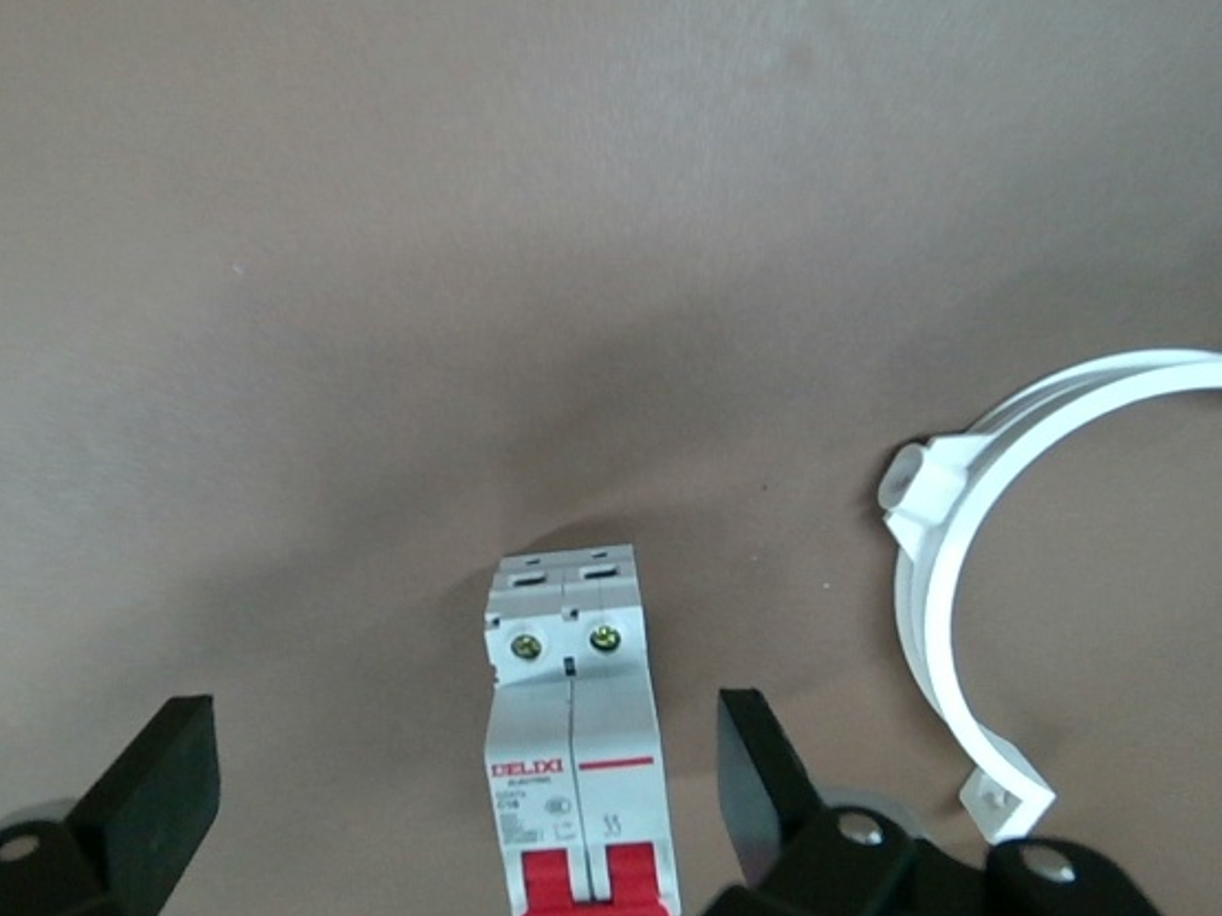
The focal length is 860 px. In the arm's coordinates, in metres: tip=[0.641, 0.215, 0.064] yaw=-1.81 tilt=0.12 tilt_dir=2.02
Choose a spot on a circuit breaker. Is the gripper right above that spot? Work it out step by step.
Circuit breaker: pixel (571, 736)
Spot straight below the gripper: (488, 627)
Error right in the picture ≈ 0.020 m
Error up in the picture ≈ -0.012 m
Picture right, in the arm's axes = (cos(yaw), sin(yaw)) = (cos(-1.81), sin(-1.81)) = (-0.237, -0.972)
Picture up, in the arm's axes = (-sin(yaw), cos(yaw)) = (0.972, -0.237)
Move = error right × picture right + error up × picture up = 0.020 × (-0.237, -0.972) + (-0.012) × (0.972, -0.237) = (-0.016, -0.017) m
New position = tip + move = (0.641, 0.215) + (-0.016, -0.017) = (0.625, 0.198) m
Length of the move = √((-0.016)² + (-0.017)²) = 0.023 m
Lined up (within 0.02 m)? 0.023 ≥ 0.02, so no
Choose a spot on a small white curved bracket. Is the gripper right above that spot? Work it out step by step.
Small white curved bracket: pixel (930, 586)
Spot straight below the gripper: (488, 627)
Error right in the picture ≈ 0.105 m
Error up in the picture ≈ 0.005 m
Picture right, in the arm's axes = (cos(yaw), sin(yaw)) = (cos(-1.81), sin(-1.81)) = (-0.237, -0.972)
Picture up, in the arm's axes = (-sin(yaw), cos(yaw)) = (0.972, -0.237)
Move = error right × picture right + error up × picture up = 0.105 × (-0.237, -0.972) + 0.005 × (0.972, -0.237) = (-0.020, -0.103) m
New position = tip + move = (0.641, 0.215) + (-0.020, -0.103) = (0.621, 0.112) m
Length of the move = √((-0.020)² + (-0.103)²) = 0.105 m
Lined up (within 0.02 m)? 0.105 ≥ 0.02, so no
